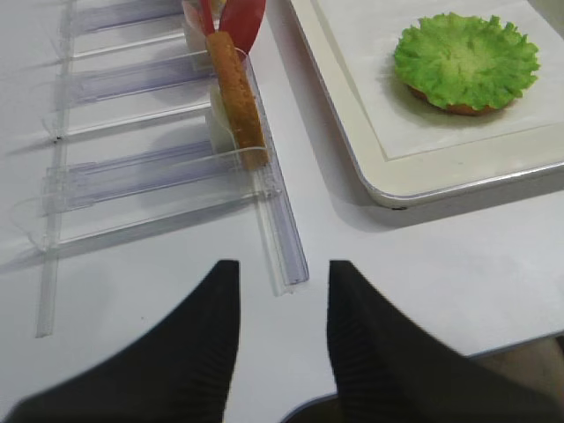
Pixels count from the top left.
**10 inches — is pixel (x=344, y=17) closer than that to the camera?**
No.

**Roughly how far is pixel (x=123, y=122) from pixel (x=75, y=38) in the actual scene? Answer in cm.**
13.0 centimetres.

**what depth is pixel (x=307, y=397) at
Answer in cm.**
26.3 centimetres.

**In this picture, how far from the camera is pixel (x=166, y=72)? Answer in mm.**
415 millimetres.

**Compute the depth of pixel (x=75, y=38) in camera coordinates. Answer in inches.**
17.4 inches.

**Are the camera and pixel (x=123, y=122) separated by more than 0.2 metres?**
Yes.

